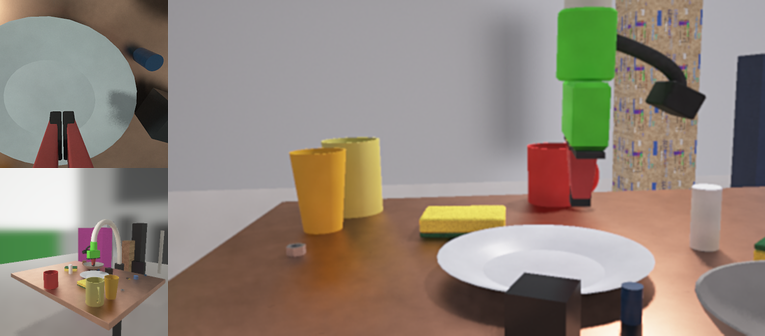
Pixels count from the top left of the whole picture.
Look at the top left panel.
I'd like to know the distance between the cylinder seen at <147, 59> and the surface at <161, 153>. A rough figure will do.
The distance is about 0.20 m.
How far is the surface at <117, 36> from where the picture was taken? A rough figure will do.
It's 0.16 m away.
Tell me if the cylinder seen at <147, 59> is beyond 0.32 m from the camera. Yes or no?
no
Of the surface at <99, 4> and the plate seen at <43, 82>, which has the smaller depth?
The surface at <99, 4>, it seems.
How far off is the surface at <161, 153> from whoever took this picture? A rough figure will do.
The surface at <161, 153> sits about 0.26 m away.
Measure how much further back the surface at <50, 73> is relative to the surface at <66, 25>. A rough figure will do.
Depth difference is 0.04 m.
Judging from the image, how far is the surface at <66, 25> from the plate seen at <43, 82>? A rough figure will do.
Roughly 0.07 m in a straight line.
